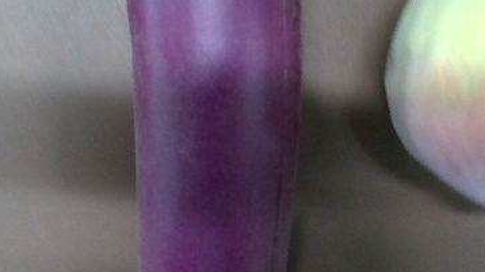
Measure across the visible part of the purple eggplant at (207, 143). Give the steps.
Physical size ≈ 3.4 cm
Edges: (137, 148), (295, 139)
Size in the image = sqrt((295 - 137)^2 + (148 - 139)^2) = 158 px
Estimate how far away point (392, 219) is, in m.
0.166
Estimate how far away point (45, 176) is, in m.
0.152
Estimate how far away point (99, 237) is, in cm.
15.8
